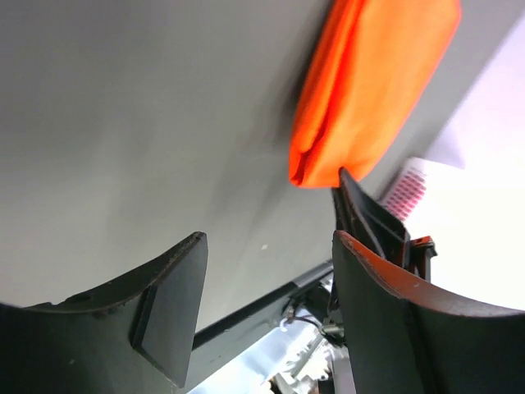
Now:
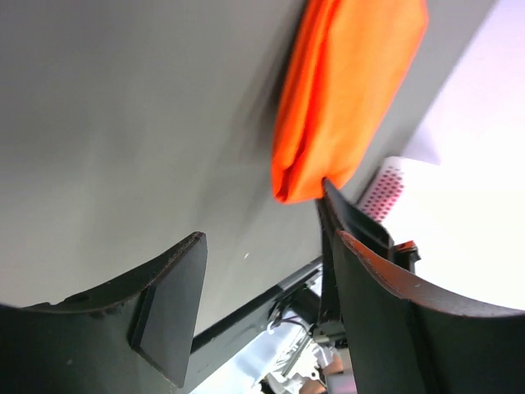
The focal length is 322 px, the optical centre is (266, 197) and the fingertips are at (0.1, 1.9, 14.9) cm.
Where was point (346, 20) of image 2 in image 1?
[376, 7]
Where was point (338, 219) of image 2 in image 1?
[353, 209]
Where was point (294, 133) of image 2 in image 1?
[315, 117]
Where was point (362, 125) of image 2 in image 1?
[388, 118]
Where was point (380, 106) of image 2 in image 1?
[406, 101]
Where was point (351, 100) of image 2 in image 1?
[375, 90]
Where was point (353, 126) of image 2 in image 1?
[376, 117]
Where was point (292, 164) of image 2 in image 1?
[310, 148]
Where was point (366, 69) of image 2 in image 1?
[394, 59]
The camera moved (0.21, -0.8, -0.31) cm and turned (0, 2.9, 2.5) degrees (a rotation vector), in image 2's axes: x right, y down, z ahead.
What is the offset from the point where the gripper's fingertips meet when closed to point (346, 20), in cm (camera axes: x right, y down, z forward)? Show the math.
Same point in image 1: (376, 7)
Lens distortion: small, but the parallax is too slight for a reliable depth
Depth by eye ≈ 20.6 cm
Right of the camera ≈ 5.2 cm
Down from the camera ≈ -11.5 cm
From the fingertips = (right, down, depth) − fingertips = (5.2, -11.5, 20.6) − (0.1, 1.9, 14.9) = (5.1, -13.4, 5.7) cm
Would the fingertips close on that exact spot? no
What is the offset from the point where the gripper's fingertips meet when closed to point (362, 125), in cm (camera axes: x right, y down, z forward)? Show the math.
Same point in image 1: (388, 118)
Lens distortion: small
With the camera's turn undone = (388, 118) rotated by (0, -2.9, -2.5) degrees = (366, 115)
Shift in y = 115 − 125 = -10 px
Pixels from centre = 115 − 197 = -82 px
Depth = (focal length × move down − pixels from centre × move ahead) ÷ shift = (322 × (-0.8) − (-82) × (-0.31)) ÷ (-10) = (-257.6 − 25.42) ÷ (-10) = -283.02 ÷ (-10) = 28.3 cm
Right of the camera = (x − centre x) × depth ÷ focal length = (362 − 266) × 28.3 ÷ 322 = 8.4 cm
Down from the camera = (y − centre y) × depth ÷ focal length = (125 − 197) × 28.3 ÷ 322 = -6.3 cm
From the fingertips = (right, down, depth) − fingertips = (8.4, -6.3, 28.3) − (0.1, 1.9, 14.9) = (8.3, -8.2, 13.4) cm
Would the fingertips close on that exact spot? no
